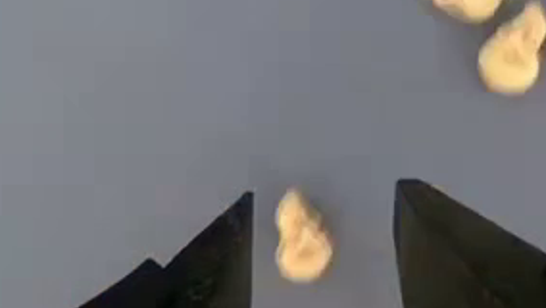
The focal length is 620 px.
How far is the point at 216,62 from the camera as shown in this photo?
18.3 centimetres

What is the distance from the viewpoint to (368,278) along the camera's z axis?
0.19 m

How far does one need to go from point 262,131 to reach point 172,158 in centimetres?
2.9

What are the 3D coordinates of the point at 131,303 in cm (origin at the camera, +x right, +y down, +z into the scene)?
(-1.5, 1.5, 6.5)

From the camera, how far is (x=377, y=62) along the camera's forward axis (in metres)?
0.18

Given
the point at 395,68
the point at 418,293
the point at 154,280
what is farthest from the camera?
the point at 395,68

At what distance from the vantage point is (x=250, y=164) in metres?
0.19

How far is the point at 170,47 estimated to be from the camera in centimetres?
18.3

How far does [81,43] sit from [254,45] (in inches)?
2.08

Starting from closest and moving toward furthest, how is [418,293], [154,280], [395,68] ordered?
1. [154,280]
2. [418,293]
3. [395,68]

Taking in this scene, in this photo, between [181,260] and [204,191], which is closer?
[181,260]

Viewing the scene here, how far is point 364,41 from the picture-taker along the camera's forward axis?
17.9 centimetres

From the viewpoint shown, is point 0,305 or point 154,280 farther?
point 0,305

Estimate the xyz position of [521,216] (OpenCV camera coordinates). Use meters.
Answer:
(0.071, 0.018, 0.183)

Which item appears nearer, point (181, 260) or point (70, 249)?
point (181, 260)

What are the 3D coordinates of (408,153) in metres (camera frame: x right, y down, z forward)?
(0.039, -0.001, 0.182)

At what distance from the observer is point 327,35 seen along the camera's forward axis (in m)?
0.18

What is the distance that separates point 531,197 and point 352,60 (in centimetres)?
6.4

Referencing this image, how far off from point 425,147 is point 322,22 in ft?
0.15

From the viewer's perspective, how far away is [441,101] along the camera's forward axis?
18.0 cm

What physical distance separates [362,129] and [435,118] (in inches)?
0.83

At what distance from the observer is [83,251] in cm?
19.4

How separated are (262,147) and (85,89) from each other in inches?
2.23
